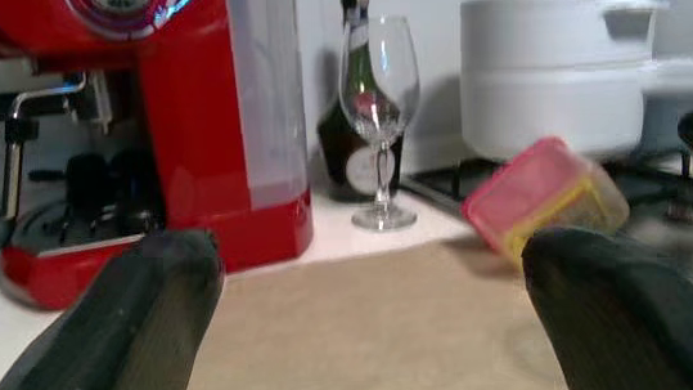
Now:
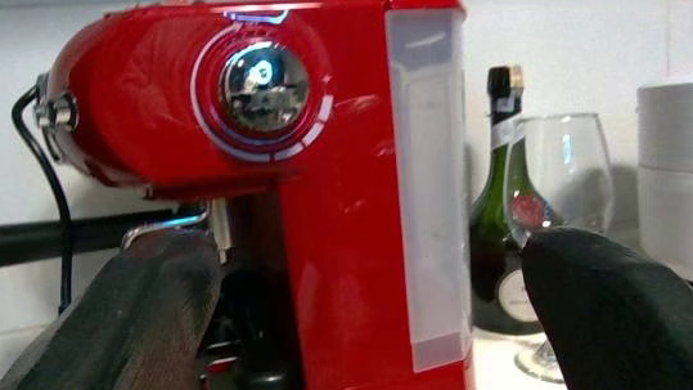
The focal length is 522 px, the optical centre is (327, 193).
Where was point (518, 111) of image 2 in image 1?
[365, 19]
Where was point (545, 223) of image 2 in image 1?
[375, 109]
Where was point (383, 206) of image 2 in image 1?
[222, 79]
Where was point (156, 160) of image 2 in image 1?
[33, 34]
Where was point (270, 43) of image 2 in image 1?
out of view
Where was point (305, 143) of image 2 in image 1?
[156, 26]
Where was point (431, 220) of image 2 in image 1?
[263, 93]
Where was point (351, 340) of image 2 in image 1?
[201, 183]
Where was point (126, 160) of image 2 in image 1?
[8, 33]
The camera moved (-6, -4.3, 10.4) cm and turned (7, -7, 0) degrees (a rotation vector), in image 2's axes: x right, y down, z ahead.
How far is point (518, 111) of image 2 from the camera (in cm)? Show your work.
Same point in image 1: (365, 19)
Lens distortion: small
Without the rotation = (365, 19) rotated by (-7, 7, 0) degrees = (428, 85)
Disparity in x = 428 − 518 = -90 px
Pixels from centre = 428 − 327 = 101 px
Depth = (focal length × move right − pixels from centre × move ahead) / disparity = (522 × (-6) − 101 × 10.4) / (-90) = (-3132 − 1050.4) / (-90) = -4182.4 / (-90) = 46.5 cm
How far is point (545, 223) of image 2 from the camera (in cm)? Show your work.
Same point in image 1: (375, 109)
Lens distortion: small
Without the rotation = (375, 109) rotated by (-7, 7, 0) degrees = (439, 173)
Disparity in x = 439 − 545 = -106 px
Pixels from centre = 439 − 327 = 112 px
Depth = (focal length × move right − pixels from centre × move ahead) / disparity = (522 × (-6) − 112 × 10.4) / (-106) = (-3132 − 1164.8) / (-106) = -4296.8 / (-106) = 40.5 cm
